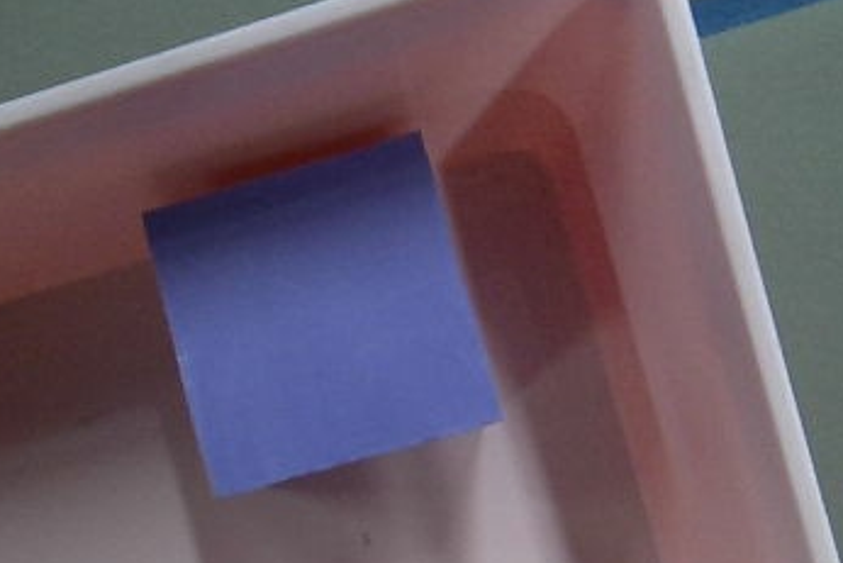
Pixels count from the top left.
Find the depth of the purple block at (320, 318).
Answer: Maybe 22.7 centimeters.
Hey, how wide's the purple block at (320, 318)?
Answer: Looks like 5.9 centimeters.
